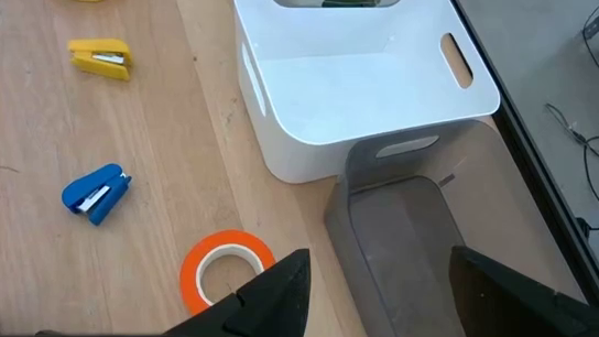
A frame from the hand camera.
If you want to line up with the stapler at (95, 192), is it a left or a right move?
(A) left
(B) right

(A) left

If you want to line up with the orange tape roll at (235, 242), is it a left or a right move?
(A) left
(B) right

(A) left

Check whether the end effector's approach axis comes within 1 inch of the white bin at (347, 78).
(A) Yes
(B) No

(B) No

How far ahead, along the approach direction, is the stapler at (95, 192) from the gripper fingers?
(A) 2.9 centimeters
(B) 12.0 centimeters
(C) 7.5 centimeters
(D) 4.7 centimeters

(B) 12.0 centimeters

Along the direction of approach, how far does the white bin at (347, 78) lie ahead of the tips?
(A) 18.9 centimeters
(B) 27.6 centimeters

(B) 27.6 centimeters

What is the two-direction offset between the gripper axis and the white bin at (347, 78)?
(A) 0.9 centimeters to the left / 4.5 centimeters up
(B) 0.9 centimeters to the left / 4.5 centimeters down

(A) 0.9 centimeters to the left / 4.5 centimeters up

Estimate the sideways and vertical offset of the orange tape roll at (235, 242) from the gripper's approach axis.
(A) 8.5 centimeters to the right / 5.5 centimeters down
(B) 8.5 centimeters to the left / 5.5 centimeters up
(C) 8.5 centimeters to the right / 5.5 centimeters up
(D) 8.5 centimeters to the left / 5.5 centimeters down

(D) 8.5 centimeters to the left / 5.5 centimeters down

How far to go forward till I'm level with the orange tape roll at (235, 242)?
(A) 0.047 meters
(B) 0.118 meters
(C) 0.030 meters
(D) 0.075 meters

(B) 0.118 meters

